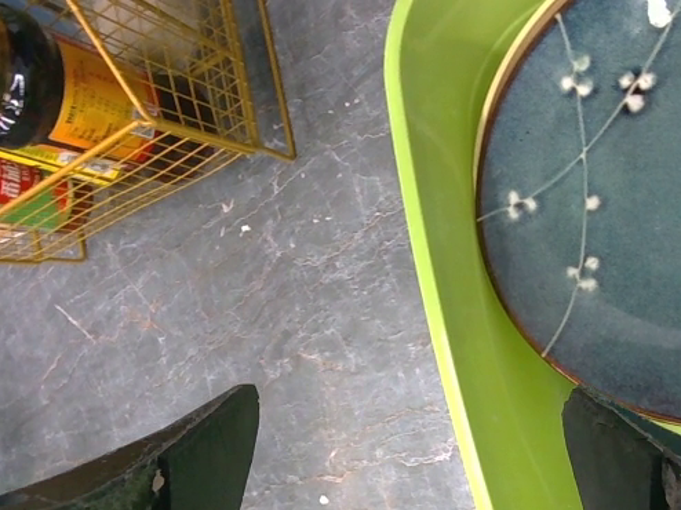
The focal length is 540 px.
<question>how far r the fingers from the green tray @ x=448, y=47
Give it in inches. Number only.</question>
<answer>7.4</answer>
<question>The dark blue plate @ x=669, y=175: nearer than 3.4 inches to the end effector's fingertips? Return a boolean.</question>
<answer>False</answer>
